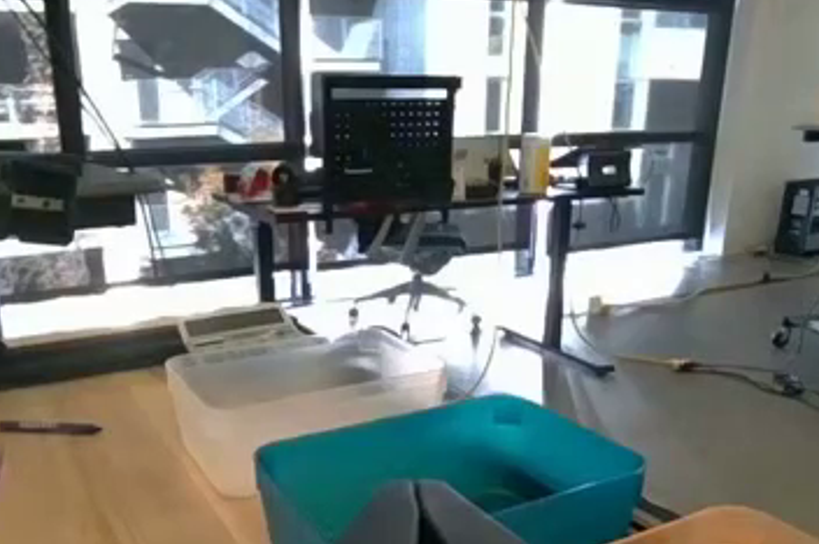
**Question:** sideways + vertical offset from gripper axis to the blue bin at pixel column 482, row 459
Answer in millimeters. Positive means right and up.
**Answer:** 75, -162

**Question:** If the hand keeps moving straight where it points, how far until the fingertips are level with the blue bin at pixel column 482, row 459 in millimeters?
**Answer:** 345

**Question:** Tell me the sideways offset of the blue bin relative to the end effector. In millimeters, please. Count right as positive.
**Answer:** 75

